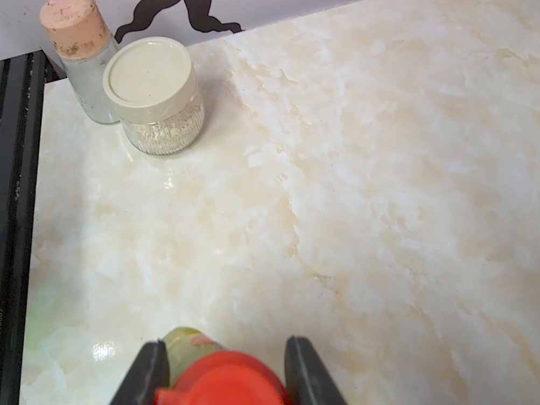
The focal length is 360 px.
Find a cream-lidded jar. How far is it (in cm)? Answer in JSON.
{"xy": [149, 79], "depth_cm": 30.7}
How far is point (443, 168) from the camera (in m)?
0.311
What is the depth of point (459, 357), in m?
0.239
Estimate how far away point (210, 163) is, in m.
0.341
